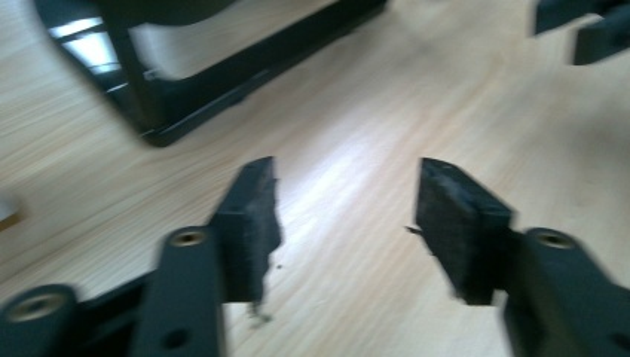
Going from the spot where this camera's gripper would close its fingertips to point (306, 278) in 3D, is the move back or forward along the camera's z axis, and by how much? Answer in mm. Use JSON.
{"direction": "forward", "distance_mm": 69}

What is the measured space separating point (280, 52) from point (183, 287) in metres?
0.219

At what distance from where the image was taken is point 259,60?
0.775ft

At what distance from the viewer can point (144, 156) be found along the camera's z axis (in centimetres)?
19.6

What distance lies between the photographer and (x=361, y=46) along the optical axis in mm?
285

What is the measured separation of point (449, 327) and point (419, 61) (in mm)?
220

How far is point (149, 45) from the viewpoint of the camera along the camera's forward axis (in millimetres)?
237

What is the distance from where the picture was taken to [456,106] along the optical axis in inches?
10.77

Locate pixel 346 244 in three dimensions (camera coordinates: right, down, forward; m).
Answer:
(0.019, 0.040, 0.195)

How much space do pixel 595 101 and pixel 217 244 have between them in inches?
15.62

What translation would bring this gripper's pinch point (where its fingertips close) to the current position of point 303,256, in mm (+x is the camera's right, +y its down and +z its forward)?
(-16, 43, 75)

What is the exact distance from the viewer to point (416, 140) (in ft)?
0.806

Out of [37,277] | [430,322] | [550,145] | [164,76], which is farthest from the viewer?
[550,145]

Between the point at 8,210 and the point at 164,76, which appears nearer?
the point at 8,210

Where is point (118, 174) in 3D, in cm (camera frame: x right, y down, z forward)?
(-11.5, -0.2, 18.7)

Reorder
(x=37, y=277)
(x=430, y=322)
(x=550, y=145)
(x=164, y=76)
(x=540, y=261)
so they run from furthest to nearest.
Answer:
(x=550, y=145) > (x=164, y=76) > (x=430, y=322) > (x=37, y=277) > (x=540, y=261)

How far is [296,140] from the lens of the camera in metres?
0.224

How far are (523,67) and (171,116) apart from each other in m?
0.329

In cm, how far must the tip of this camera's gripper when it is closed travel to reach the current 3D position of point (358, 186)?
10.6

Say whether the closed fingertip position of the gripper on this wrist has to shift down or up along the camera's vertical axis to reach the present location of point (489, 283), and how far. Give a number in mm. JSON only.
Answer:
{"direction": "down", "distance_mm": 23}

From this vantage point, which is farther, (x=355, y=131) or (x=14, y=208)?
(x=355, y=131)

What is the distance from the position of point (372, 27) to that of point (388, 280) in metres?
0.231

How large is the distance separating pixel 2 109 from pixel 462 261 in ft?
0.846

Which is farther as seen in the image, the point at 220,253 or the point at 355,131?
the point at 355,131

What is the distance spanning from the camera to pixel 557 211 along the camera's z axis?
241mm

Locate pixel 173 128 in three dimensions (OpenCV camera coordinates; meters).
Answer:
(-0.087, -0.031, 0.196)

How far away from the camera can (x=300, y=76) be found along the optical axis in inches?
9.98
